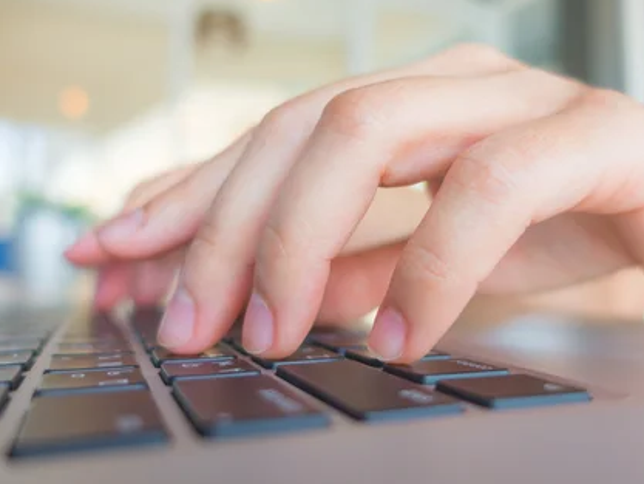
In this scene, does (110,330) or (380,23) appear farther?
(380,23)

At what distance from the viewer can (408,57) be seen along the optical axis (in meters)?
5.07

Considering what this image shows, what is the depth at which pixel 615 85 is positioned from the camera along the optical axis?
3.99 m

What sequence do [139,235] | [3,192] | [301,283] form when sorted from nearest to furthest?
[301,283] → [139,235] → [3,192]

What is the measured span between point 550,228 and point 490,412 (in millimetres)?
328

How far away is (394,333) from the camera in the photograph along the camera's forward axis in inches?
12.4

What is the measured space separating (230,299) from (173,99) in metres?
4.45

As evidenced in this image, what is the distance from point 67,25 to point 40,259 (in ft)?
13.0

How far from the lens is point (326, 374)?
0.28 meters

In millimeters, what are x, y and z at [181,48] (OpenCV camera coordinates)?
(-917, -1265, 4558)

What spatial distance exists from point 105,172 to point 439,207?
529 centimetres

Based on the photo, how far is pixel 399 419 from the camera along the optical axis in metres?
0.21

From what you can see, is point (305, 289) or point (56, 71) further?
point (56, 71)

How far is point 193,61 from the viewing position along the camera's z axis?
472 cm

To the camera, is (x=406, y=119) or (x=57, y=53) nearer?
(x=406, y=119)

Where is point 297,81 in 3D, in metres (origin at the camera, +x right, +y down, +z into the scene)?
(-0.19, -1.24, 5.33)

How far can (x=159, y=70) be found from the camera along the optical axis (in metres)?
5.04

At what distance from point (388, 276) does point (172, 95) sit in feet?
14.3

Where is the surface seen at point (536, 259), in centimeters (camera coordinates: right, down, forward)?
(17, 1, 55)

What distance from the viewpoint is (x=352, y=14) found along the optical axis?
4825 mm

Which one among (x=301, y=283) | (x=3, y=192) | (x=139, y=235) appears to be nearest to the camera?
(x=301, y=283)

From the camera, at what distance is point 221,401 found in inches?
8.8

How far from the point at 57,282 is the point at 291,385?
5.15ft
